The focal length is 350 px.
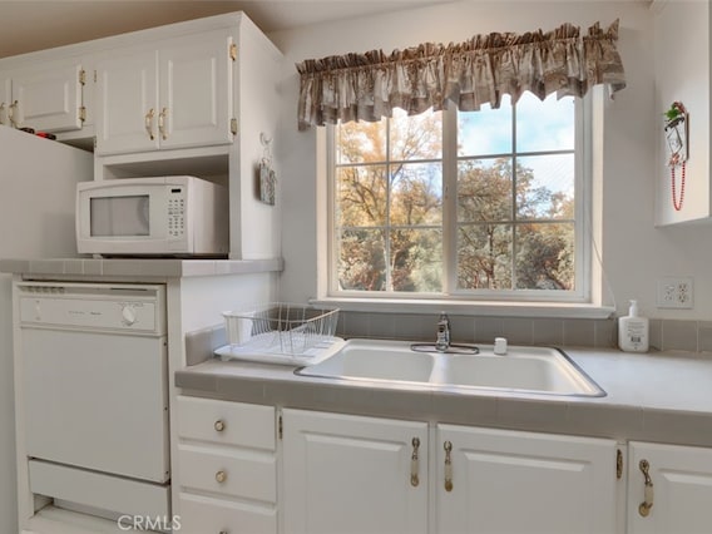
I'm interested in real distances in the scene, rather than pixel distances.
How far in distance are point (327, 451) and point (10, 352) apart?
1.46 metres

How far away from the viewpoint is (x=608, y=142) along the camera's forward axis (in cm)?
142

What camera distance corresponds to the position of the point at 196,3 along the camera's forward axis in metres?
1.64

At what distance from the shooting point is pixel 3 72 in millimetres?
1835

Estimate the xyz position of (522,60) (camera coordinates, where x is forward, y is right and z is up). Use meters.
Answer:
(1.41, 0.68, 0.84)

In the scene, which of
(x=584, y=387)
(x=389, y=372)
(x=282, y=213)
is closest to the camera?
(x=584, y=387)

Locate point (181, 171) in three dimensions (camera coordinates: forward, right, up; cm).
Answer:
(183, -88, 48)

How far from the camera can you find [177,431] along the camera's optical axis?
1.23 m

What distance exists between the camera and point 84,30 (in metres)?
1.88

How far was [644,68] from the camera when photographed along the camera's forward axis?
4.50 feet

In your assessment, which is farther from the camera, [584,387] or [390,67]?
[390,67]

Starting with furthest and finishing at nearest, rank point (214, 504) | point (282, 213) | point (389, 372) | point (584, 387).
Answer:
point (282, 213)
point (389, 372)
point (214, 504)
point (584, 387)

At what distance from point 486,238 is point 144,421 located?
1553 millimetres

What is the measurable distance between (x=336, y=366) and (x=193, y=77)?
1.33 metres

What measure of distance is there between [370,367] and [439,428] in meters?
0.56

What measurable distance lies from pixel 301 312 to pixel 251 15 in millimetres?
1449

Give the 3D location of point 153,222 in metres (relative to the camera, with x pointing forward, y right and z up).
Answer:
(1.41, -0.78, 0.17)

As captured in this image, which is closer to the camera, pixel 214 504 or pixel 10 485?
pixel 214 504

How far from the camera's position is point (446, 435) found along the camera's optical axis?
0.99 m

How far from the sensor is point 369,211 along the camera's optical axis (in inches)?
71.9

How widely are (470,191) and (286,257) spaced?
0.97 meters

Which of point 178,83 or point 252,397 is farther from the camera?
point 178,83

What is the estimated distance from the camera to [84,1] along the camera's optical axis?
65.2 inches
